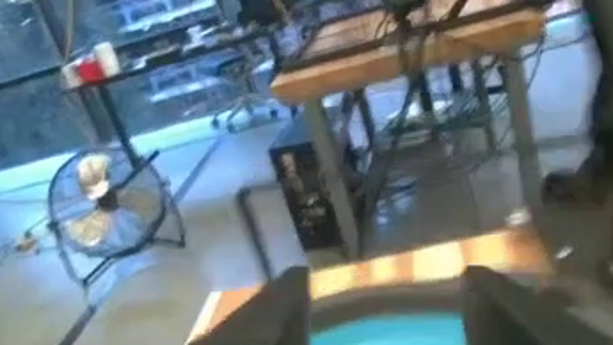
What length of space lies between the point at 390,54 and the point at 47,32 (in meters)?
3.666

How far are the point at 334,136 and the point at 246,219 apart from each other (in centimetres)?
145.9

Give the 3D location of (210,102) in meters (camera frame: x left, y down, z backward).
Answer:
(0.688, -0.505, -4.247)

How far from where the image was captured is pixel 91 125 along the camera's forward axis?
461.3 centimetres

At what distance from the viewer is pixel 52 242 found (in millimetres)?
3664

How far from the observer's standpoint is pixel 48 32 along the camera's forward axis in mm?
4434

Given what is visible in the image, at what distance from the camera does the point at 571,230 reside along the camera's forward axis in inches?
18.06

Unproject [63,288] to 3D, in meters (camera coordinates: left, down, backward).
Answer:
(1.262, 0.608, -3.053)

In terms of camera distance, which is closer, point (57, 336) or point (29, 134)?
point (57, 336)

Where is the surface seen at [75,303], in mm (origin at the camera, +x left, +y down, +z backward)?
(1118, 637, -2846)

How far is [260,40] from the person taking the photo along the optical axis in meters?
3.594

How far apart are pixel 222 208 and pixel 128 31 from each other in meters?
1.761

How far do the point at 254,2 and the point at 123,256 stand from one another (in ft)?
5.491

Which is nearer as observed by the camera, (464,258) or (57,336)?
(464,258)

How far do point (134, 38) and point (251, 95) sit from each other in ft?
3.217

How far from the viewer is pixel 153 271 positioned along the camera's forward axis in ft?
9.511

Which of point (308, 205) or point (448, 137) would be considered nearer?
point (308, 205)

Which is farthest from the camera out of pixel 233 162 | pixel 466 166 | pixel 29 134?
pixel 29 134

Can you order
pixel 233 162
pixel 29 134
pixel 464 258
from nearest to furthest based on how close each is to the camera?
pixel 464 258 < pixel 233 162 < pixel 29 134

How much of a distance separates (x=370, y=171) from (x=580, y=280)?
1921 mm

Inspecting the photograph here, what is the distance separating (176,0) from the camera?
4219 mm

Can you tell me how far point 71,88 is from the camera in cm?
416.2

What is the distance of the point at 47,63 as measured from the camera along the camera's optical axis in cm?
450.2
